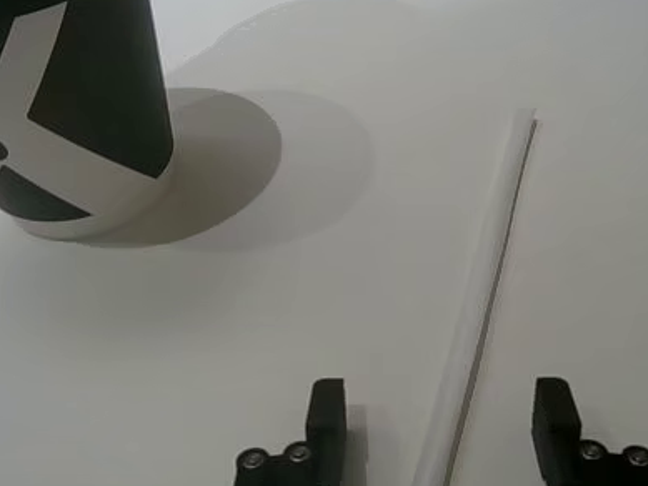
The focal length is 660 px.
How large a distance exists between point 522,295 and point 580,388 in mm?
37

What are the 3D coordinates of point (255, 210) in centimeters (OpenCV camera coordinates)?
(-2.4, -1.2, 24.3)

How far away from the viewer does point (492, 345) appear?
196 mm

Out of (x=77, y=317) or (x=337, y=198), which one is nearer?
(x=77, y=317)

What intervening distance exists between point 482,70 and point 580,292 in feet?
0.424

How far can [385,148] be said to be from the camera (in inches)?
10.31

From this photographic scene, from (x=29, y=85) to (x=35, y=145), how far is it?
22mm

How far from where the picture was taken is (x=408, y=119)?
27.4cm

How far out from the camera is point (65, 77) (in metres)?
0.190

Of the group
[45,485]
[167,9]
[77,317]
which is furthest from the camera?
[167,9]

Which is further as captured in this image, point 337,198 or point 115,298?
point 337,198

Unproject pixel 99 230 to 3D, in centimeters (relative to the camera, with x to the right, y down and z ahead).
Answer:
(-7.7, -0.4, 23.7)

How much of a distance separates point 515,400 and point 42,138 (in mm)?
157

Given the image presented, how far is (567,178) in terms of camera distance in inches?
9.62

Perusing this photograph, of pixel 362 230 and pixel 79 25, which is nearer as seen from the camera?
pixel 79 25

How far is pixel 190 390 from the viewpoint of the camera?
0.195 meters

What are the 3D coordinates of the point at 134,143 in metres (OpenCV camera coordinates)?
(-0.061, -0.032, 0.224)

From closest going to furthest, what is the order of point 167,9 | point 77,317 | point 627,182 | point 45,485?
1. point 45,485
2. point 77,317
3. point 627,182
4. point 167,9

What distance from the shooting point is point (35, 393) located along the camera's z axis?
0.651 feet

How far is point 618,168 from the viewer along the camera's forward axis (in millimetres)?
246

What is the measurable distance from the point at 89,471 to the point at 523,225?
158mm

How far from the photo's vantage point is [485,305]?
8.11 inches

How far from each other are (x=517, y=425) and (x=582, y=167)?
118 millimetres
